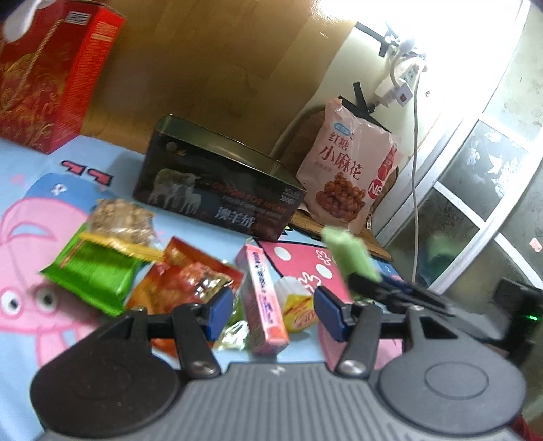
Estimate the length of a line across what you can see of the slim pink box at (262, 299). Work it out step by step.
Actual size ≈ 3.2 cm
Edges: (241, 304), (277, 297)
Apparent size = √((277 - 241)² + (304 - 297)²) = 37 px
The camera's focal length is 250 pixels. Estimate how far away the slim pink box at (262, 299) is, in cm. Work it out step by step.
Depth = focal length · actual size / apparent size = 250 · 3.2 / 37 = 21.6 cm
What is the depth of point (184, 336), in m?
0.074
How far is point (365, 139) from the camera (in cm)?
46.2
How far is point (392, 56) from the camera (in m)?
0.416
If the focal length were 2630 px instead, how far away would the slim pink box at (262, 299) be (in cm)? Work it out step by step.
Depth = focal length · actual size / apparent size = 2630 · 3.2 / 37 = 227.5 cm
